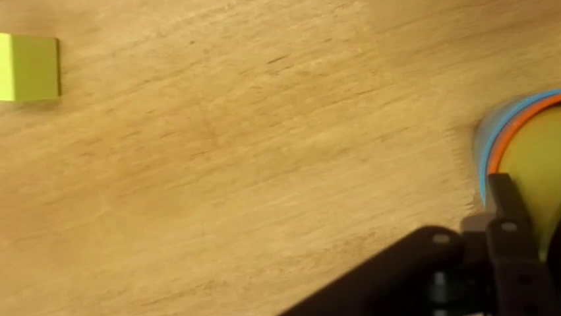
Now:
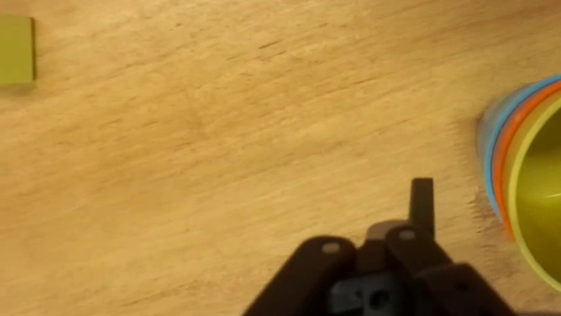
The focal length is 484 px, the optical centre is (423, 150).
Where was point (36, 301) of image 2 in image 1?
[63, 302]
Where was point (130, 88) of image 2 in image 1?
[148, 102]
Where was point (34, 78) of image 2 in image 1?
[59, 94]
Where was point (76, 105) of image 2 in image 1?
[98, 119]
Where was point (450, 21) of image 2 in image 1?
[446, 34]
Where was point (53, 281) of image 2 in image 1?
[78, 283]
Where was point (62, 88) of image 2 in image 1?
[85, 103]
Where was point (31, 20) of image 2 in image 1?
[56, 40]
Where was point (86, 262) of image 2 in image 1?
[108, 265]
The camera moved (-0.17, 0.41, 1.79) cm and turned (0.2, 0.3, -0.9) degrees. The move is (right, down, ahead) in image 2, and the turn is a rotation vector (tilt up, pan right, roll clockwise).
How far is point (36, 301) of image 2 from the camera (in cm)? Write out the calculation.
Match in image 1: (63, 302)
Lens distortion: small
Without the rotation = (63, 302) rotated by (-0.2, -0.3, 0.9) degrees = (56, 299)
Shift in x = 56 - 36 = 20 px
Pixels from centre = 56 - 423 = -367 px
Depth = (focal length * move right - pixels from centre * move ahead) / shift = (484 * (-0.17) - (-367) * 1.79) / 20 = (-82.28 - (-656.93)) / 20 = 574.65 / 20 = 28.7 cm
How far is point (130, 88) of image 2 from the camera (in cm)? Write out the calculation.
Match in image 1: (148, 102)
Lens distortion: small
Without the rotation = (148, 102) rotated by (-0.2, -0.3, 0.9) degrees = (146, 99)
Shift in x = 146 - 130 = 16 px
Pixels from centre = 146 - 423 = -277 px
Depth = (focal length * move right - pixels from centre * move ahead) / shift = (484 * (-0.17) - (-277) * 1.79) / 16 = (-82.28 - (-495.83)) / 16 = 413.55 / 16 = 25.8 cm
